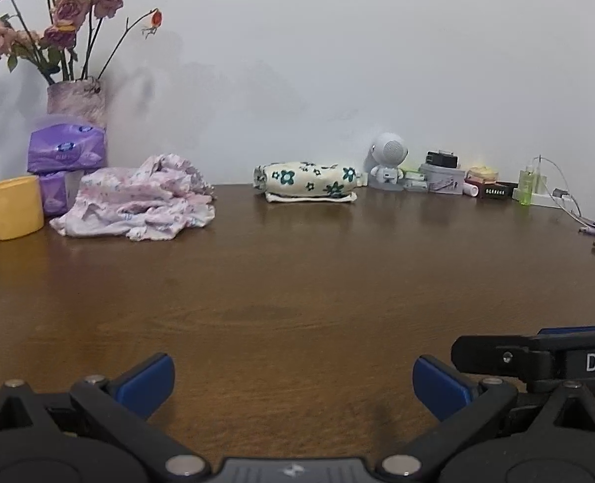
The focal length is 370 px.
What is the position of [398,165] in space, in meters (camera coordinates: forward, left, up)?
(0.837, -0.238, 0.181)

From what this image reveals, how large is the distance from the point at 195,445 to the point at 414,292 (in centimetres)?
22.8

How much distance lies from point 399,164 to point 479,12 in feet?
1.785

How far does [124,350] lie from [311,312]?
13.7 centimetres

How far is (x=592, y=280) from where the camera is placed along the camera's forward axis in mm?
360

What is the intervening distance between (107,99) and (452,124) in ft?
2.762

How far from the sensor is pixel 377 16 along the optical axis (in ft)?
2.491

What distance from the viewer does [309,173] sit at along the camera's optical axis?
62.8 cm

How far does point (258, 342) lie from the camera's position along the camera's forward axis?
0.230m

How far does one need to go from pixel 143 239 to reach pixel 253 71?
507 mm

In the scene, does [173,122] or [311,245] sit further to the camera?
[173,122]

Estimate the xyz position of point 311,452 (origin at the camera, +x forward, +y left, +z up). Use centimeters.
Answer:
(14.6, -0.6, -9.4)

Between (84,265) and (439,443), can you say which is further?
(84,265)

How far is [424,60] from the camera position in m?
0.814

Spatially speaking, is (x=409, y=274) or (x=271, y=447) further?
(x=409, y=274)

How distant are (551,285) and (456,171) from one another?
0.566 m

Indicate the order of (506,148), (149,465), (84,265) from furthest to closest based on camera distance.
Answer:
(506,148) → (84,265) → (149,465)

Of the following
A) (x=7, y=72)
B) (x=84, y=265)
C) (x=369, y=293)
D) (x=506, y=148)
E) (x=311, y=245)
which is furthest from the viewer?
(x=506, y=148)

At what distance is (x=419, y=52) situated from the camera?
2.644 ft

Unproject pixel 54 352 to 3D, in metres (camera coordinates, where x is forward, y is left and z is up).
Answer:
(0.196, 0.161, -0.070)

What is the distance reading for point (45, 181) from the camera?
0.488m

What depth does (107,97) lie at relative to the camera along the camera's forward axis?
2.266ft

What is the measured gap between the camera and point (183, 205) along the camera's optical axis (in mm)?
478
